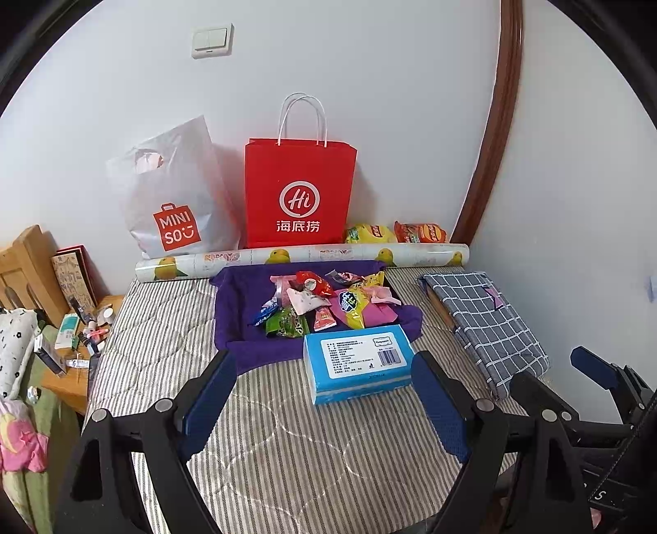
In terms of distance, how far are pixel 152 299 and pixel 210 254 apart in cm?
15.9

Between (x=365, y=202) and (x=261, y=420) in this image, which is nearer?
(x=261, y=420)

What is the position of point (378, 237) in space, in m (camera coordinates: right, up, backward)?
(0.143, 0.127, -0.649)

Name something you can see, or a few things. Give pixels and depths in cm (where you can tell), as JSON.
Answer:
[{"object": "paper roll", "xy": [303, 256], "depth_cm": 53.0}, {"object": "red chip bag", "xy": [420, 232], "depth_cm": 69.5}, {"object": "cluttered bedside table", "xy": [81, 337]}, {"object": "white plastic bag", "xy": [171, 196], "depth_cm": 39.4}, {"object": "blue tissue pack", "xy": [357, 365], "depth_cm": 32.2}, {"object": "yellow chip bag", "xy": [369, 234], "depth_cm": 64.3}]

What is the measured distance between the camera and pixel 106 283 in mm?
607

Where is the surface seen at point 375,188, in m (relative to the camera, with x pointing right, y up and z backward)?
(0.138, 0.263, -0.641)

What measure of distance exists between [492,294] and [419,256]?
0.722 feet

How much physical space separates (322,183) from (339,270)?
19.1 cm

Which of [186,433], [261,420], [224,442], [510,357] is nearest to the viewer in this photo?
[186,433]

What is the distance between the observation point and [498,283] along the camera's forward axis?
67.0cm

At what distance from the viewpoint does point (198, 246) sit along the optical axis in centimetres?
47.8

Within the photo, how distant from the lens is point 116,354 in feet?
1.057

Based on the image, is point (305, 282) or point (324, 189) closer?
point (305, 282)

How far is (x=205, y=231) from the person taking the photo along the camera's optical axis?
0.468 metres

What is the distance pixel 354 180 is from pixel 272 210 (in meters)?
0.243

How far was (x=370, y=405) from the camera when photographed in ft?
1.100

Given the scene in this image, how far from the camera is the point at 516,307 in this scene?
1.970 feet

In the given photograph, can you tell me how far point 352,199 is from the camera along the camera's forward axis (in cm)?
65.0
